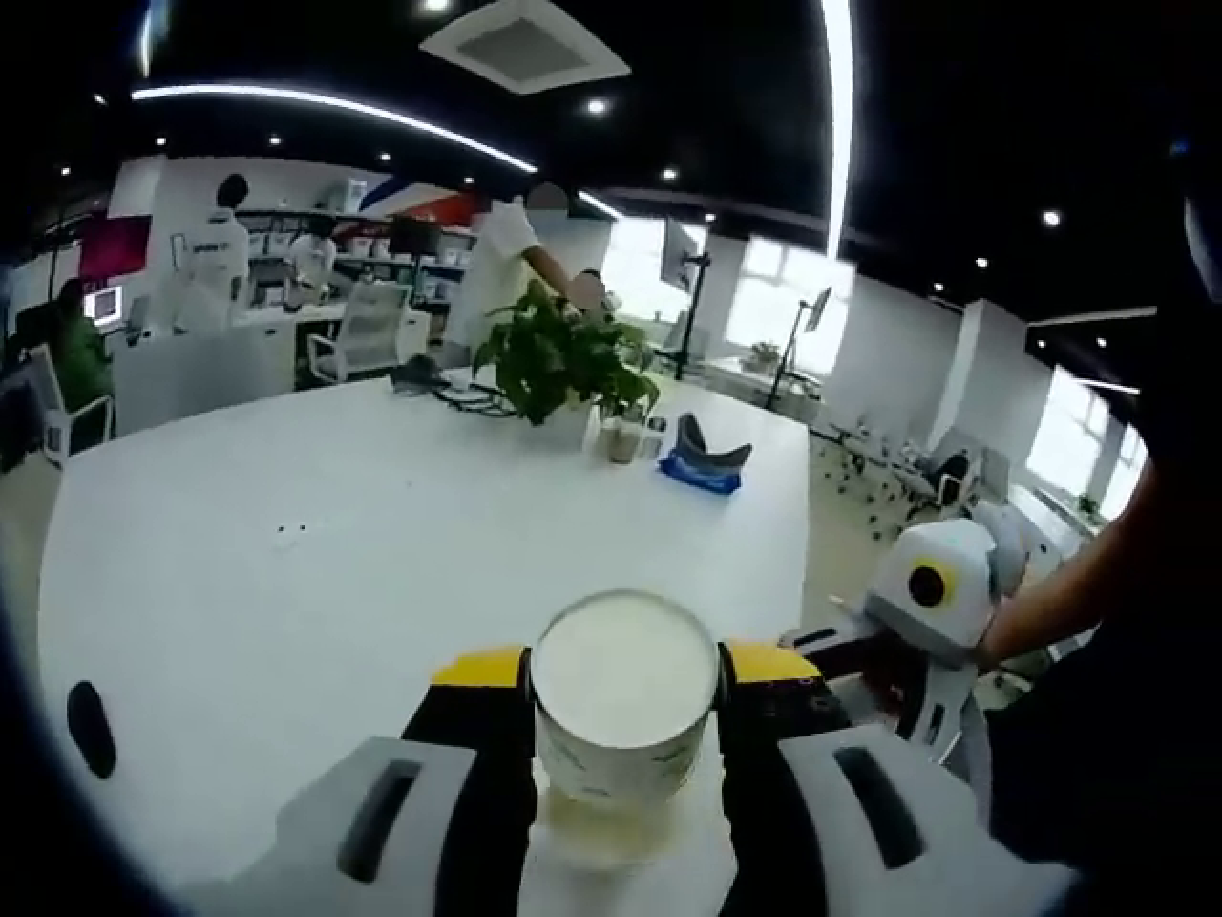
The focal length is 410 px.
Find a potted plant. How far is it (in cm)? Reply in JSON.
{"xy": [558, 358], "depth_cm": 73.7}
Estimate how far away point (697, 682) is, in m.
0.091
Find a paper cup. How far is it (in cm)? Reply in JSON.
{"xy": [625, 667], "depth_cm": 9.6}
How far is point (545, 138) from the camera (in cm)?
352.8
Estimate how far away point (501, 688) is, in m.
0.082
